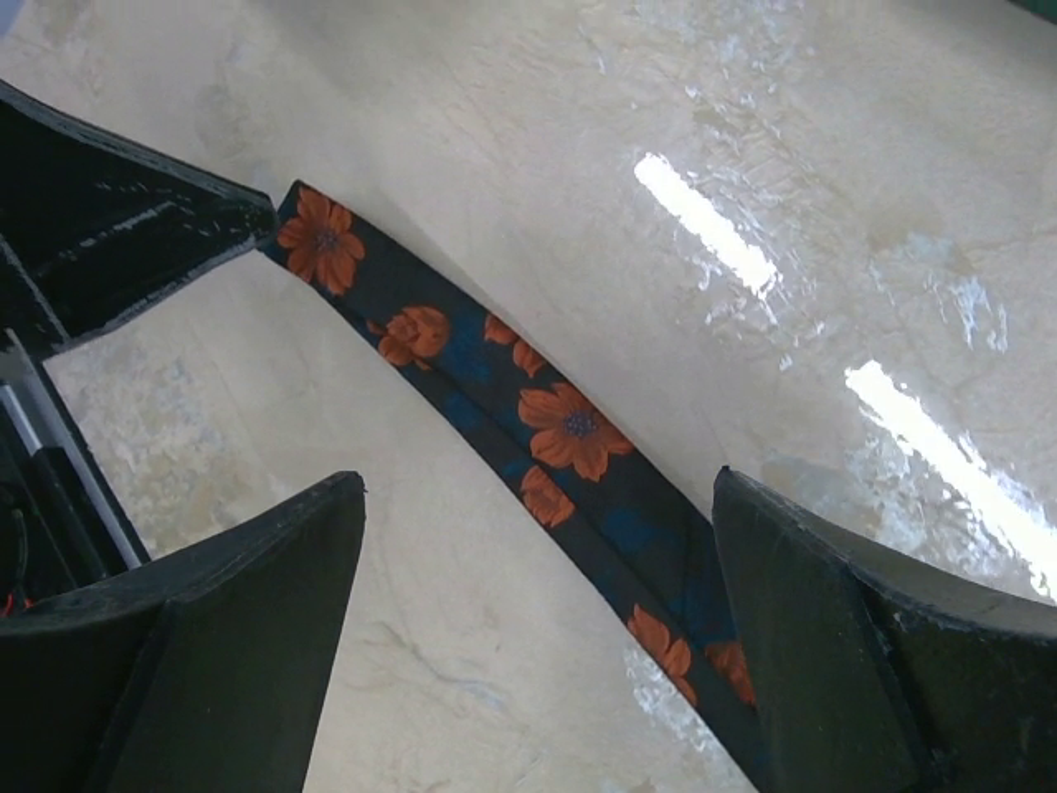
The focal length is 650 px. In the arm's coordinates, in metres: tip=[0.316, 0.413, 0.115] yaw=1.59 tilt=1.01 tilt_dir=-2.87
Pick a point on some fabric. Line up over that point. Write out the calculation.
Fabric: pixel (621, 521)
Going straight down, the gripper lands at: (631, 477)
Error right in the picture ≈ -0.004 m
Error up in the picture ≈ -0.015 m
Picture right, in the arm's axes = (cos(yaw), sin(yaw)) = (cos(1.59), sin(1.59)) = (-0.019, 1.000)
Picture up, in the arm's axes = (-sin(yaw), cos(yaw)) = (-1.000, -0.019)
Move = error right × picture right + error up × picture up = -0.004 × (-0.019, 1.000) + (-0.015) × (-1.000, -0.019) = (0.015, -0.004) m
Target = tip + move = (0.316, 0.413) + (0.015, -0.004) = (0.331, 0.409) m
Length of the move = √(0.015² + (-0.004)²) = 0.016 m
Lined up before the move (within 0.02 m)? 0.016 < 0.02, so yes
